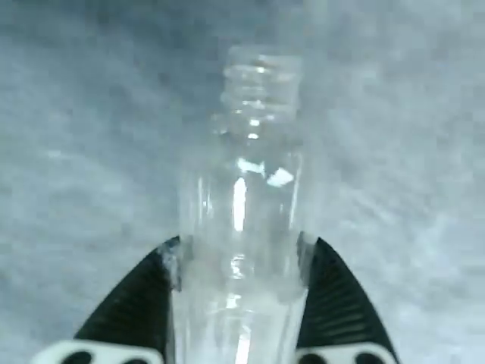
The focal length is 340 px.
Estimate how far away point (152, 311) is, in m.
0.091
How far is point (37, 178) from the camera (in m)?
0.131
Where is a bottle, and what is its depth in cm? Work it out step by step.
Pixel: (238, 305)
Endpoints: (180, 202), (301, 210)
Apparent span = sqrt((301 - 180)^2 + (210 - 202)^2) = 121 px
Physical span: about 4.4 cm
Depth = focal length * physical span / apparent span = 340 * 4.4 / 121 = 12.4 cm
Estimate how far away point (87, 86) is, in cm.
11.1
